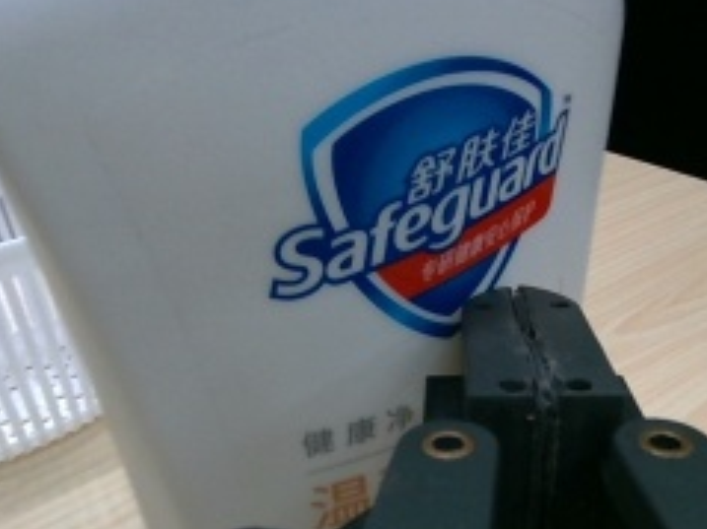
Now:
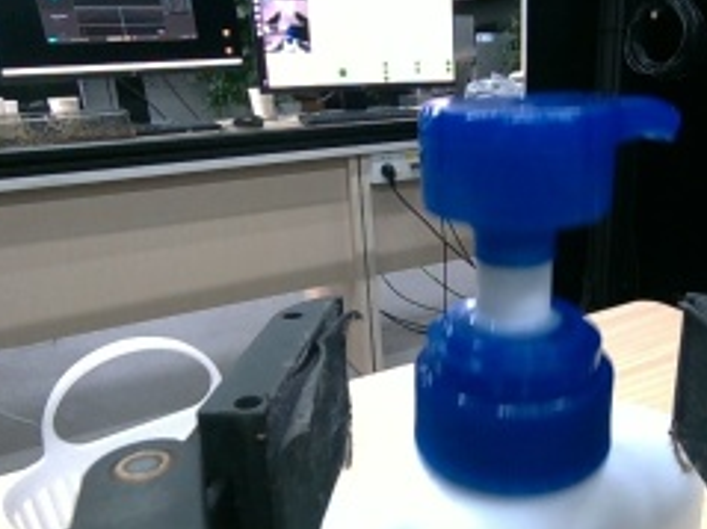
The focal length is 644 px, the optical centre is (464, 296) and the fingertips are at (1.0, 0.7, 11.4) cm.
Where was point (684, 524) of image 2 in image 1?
[597, 16]
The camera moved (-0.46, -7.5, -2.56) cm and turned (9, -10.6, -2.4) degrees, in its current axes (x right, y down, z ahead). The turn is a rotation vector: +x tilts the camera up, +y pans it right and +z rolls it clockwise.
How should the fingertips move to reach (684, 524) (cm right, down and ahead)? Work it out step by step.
In image 1: (597, 16)
Lens distortion: small
Without the rotation = (597, 16) rotated by (-9, 10.6, 2.4) degrees = (727, 126)
Disparity in y = 126 − 524 = -398 px
Pixels from centre = 126 − 296 = -170 px
Depth = (focal length × move down − pixels from centre × move ahead) ÷ disparity = (644 × (-7.5) − (-170) × (-2.56)) ÷ (-398) = (-4830 − 435.2) ÷ (-398) = -5265.2 ÷ (-398) = 13.2 cm
Right of the camera = (x − centre x) × depth ÷ focal length = (684 − 464) × 13.2 ÷ 644 = 4.5 cm
Down from the camera = (y − centre y) × depth ÷ focal length = (524 − 296) × 13.2 ÷ 644 = 4.7 cm
Offset = (right, down, depth) − fingertips = (4.5, 4.7, 13.2) − (1.0, 0.7, 11.4) = (3.5, 4.0, 1.8) cm
Would closing now pinch that exact spot? no
